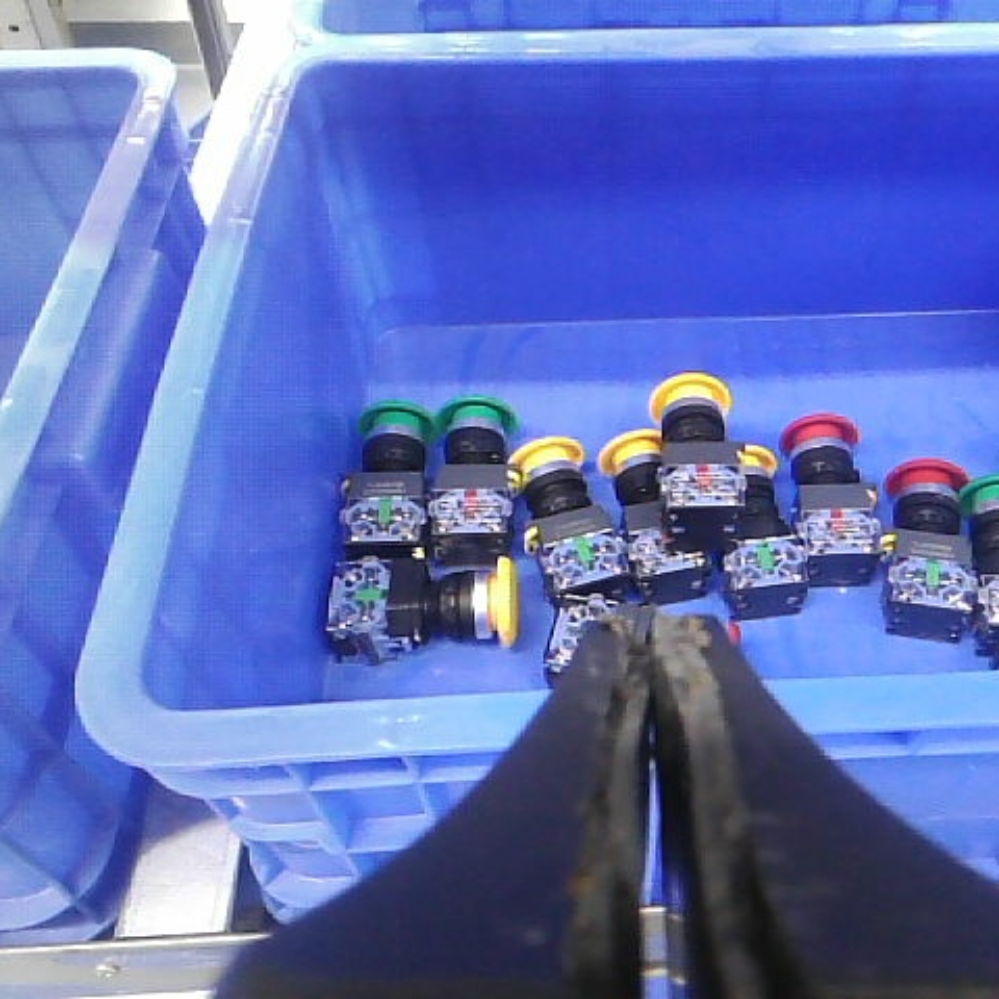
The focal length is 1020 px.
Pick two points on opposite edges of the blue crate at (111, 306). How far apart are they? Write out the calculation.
Physical size: about 34.8 cm
Edge pixels: (90, 53), (90, 935)
Size in pixels = 935 - 53 = 882 px
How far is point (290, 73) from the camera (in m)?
0.43
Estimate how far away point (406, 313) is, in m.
0.55
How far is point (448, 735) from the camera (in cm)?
25.0
